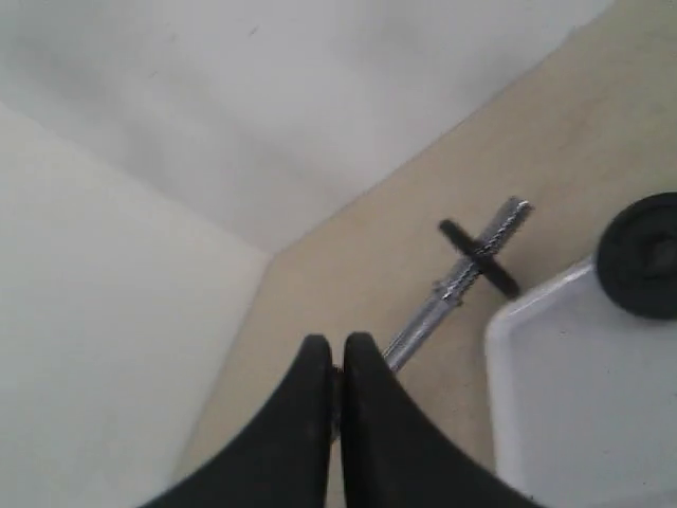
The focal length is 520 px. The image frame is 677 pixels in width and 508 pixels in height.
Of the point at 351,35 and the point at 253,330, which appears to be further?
the point at 253,330

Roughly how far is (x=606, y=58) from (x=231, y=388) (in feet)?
2.57

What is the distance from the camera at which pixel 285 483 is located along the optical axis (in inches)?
2.51

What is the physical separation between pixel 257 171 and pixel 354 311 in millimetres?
381

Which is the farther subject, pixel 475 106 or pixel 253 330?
pixel 253 330

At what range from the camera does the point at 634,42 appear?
1.813ft

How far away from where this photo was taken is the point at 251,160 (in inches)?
38.02

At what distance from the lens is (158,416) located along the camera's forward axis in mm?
946

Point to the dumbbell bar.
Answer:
(444, 298)

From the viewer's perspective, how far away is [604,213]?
45.1 cm

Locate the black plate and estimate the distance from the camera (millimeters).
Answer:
(643, 254), 369 millimeters

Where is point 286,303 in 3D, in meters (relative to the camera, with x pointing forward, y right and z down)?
(0.990, -0.095, 0.135)

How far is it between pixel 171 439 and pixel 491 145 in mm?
743

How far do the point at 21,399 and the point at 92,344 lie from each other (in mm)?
134

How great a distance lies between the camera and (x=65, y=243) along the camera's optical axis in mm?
966

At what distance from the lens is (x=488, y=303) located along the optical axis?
50.9 centimetres

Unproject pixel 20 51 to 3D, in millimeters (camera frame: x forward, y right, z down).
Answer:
(873, -524, -300)

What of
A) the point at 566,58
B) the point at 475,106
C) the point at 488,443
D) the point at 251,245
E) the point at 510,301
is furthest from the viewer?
the point at 251,245

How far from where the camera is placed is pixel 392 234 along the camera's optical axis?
0.78 meters

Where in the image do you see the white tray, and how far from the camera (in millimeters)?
(571, 401), 372 millimeters
